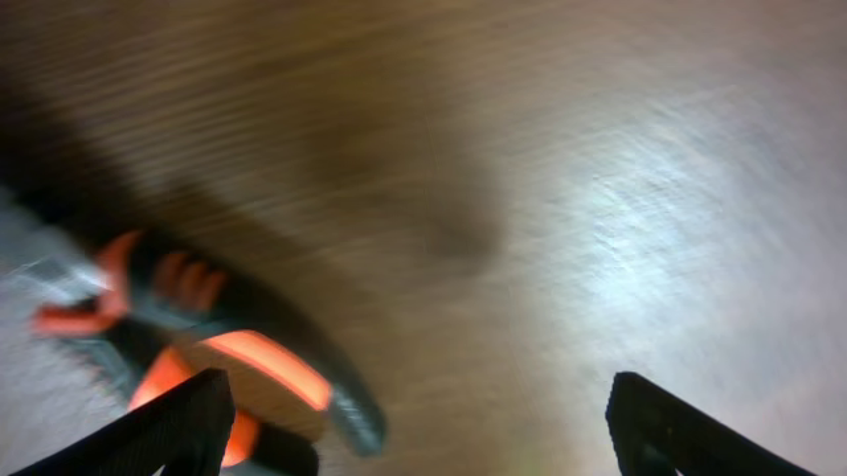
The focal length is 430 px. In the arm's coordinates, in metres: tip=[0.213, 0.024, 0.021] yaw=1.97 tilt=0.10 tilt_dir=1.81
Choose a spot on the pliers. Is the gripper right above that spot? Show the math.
Pliers: at (175, 290)
Where the gripper would land: (408, 305)
Offset right in the image ~ -0.056 m
Offset up in the image ~ 0.017 m
Image right, in the arm's axes = (cos(yaw), sin(yaw)) = (cos(1.97), sin(1.97)) = (-0.389, 0.921)
Image up, in the arm's axes = (-sin(yaw), cos(yaw)) = (-0.921, -0.389)
Move = offset right * image right + offset up * image up = -0.056 * (-0.389, 0.921) + 0.017 * (-0.921, -0.389) = (0.006, -0.058) m
New position = tip + move = (0.213, 0.024) + (0.006, -0.058) = (0.219, -0.034) m
Length of the move = sqrt(0.006**2 + (-0.058)**2) = 0.058 m
Lined up (within 0.02 m)? 0.058 >= 0.02, so no
